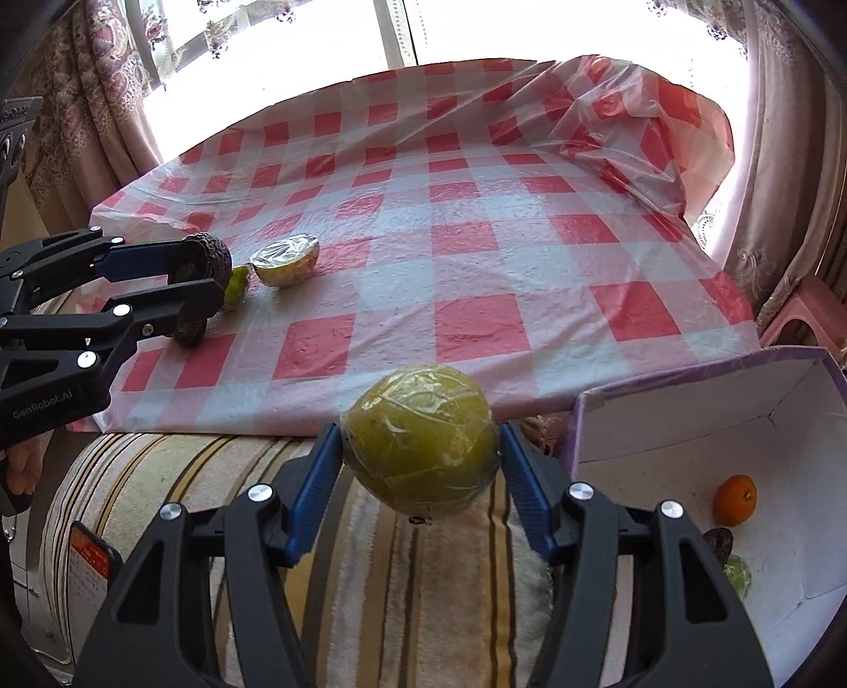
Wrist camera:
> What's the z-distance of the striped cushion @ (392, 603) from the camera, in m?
Approx. 0.100m
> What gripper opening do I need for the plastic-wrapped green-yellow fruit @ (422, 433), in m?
Approx. 0.053m
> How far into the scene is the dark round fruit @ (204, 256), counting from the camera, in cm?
Approx. 11.8cm
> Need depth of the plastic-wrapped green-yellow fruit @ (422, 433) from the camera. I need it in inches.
Approx. 3.9in
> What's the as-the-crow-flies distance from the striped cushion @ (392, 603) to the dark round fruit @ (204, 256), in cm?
Approx. 16.6cm
